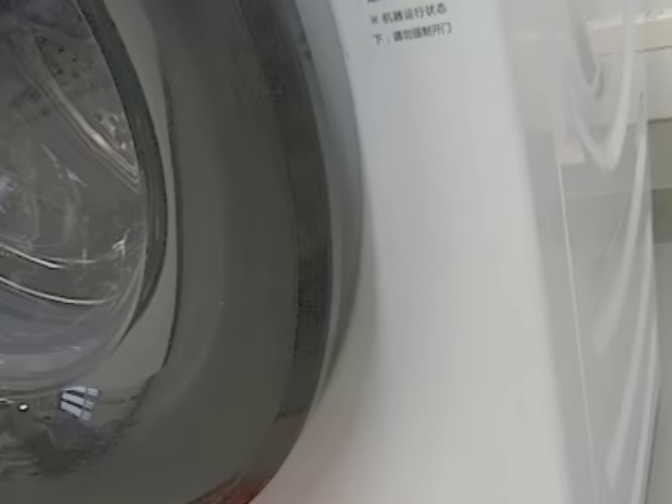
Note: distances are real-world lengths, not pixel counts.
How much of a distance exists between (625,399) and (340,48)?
1.236ft

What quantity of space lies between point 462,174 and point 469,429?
128mm

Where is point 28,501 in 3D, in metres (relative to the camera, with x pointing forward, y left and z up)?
(0.497, 0.183, -0.144)

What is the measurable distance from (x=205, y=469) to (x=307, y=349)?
0.339ft

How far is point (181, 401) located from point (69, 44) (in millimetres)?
164

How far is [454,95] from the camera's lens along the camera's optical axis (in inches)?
13.72

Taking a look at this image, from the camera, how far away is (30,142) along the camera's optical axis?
46.0cm

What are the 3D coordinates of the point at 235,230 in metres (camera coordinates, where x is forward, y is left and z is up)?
(0.361, 0.041, 0.008)

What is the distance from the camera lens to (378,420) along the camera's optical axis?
1.416 ft

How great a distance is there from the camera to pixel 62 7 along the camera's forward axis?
0.406m

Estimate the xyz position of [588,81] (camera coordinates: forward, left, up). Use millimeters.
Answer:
(499, -137, 91)

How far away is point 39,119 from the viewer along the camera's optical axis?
45.0 centimetres

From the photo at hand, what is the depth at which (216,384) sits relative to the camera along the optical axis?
0.403 meters

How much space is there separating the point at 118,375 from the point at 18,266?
10.1cm

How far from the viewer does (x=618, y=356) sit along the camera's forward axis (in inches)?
22.75

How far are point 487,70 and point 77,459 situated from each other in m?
0.298

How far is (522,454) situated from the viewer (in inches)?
16.15

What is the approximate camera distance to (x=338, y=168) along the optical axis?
349 millimetres
